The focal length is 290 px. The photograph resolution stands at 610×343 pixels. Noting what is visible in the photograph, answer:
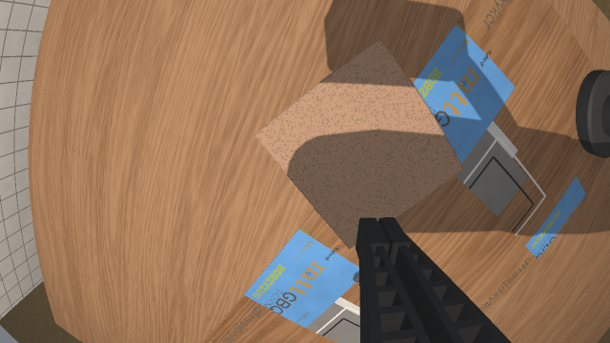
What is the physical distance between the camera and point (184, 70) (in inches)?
7.81

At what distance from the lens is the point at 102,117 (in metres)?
0.212

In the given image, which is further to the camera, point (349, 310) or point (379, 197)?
point (349, 310)

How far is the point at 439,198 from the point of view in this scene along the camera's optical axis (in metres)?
0.217

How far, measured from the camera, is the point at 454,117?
0.198 m

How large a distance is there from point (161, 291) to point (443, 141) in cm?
29.8

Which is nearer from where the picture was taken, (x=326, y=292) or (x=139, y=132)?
(x=139, y=132)

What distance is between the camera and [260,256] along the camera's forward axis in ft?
0.792

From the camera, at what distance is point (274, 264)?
24.2 cm

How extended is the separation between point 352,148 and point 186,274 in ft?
0.703

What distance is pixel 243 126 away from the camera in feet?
0.687

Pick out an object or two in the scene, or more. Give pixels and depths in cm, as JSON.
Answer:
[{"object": "box", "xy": [361, 143], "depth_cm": 13.7}]

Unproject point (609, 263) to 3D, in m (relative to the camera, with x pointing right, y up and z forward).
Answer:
(0.451, -0.136, 0.234)

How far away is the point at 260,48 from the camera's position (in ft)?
0.630

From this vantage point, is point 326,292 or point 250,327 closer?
point 326,292

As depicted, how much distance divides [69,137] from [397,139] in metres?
0.297

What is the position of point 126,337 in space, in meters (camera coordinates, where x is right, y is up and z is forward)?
(-0.252, -0.234, 0.301)

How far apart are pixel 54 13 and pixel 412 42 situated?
1.126 ft
